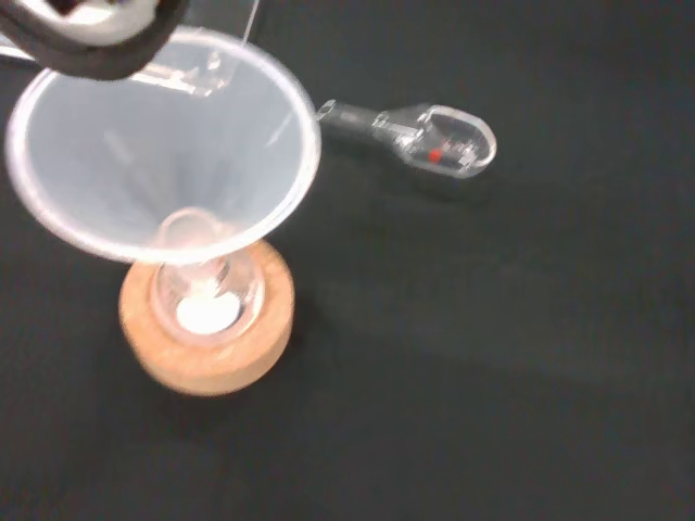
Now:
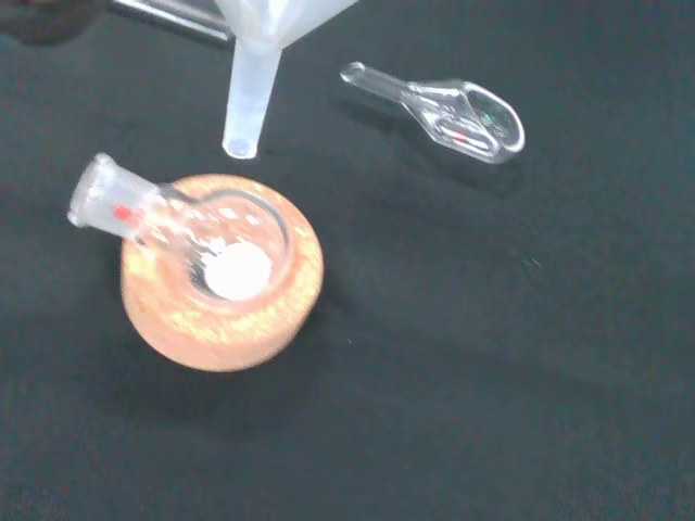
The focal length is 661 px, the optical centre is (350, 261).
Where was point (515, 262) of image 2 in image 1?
[490, 268]
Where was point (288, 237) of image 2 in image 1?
[257, 276]
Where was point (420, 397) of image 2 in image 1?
[398, 402]
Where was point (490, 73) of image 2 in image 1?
[465, 90]
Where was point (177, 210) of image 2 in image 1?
[160, 265]
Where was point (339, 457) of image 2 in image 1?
[324, 461]
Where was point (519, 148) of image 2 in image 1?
[489, 160]
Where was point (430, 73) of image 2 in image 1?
[406, 100]
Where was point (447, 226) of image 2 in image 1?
[423, 242]
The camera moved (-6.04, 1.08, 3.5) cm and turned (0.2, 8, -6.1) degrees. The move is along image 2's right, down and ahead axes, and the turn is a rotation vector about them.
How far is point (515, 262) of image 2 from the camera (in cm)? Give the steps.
Match in image 1: (490, 268)
Lens distortion: small
Without the rotation = (490, 268) rotated by (-0.2, -8, 6.1) degrees = (394, 280)
Disparity in x = 394 - 515 = -121 px
Pixels from centre = 394 - 350 = 44 px
Depth = (focal length × move right - pixels from centre × move ahead) / disparity = (661 × (-6.04) - 44 × 3.5) / (-121) = (-3992.44 - 154) / (-121) = -4146.44 / (-121) = 34.3 cm
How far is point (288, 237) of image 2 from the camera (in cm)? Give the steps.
Match in image 1: (257, 276)
Lens distortion: small
Without the rotation = (257, 276) rotated by (-0.2, -8, 6.1) degrees = (159, 264)
Disparity in x = 159 - 288 = -129 px
Pixels from centre = 159 - 350 = -191 px
Depth = (focal length × move right - pixels from centre × move ahead) / disparity = (661 × (-6.04) - (-191) × 3.5) / (-129) = (-3992.44 - (-668.5)) / (-129) = -3323.94 / (-129) = 25.8 cm
